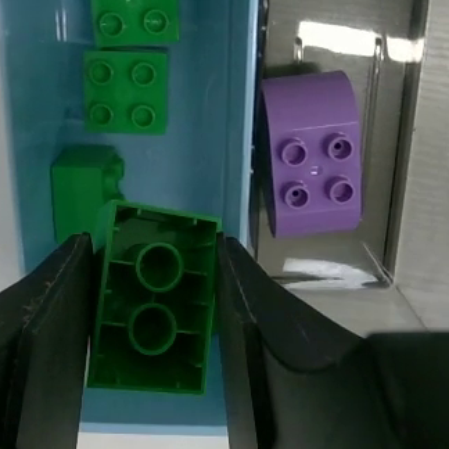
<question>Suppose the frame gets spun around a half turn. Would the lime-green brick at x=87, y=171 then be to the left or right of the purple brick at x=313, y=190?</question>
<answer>right</answer>
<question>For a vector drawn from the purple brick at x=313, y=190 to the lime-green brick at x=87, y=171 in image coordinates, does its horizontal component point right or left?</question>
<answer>left</answer>
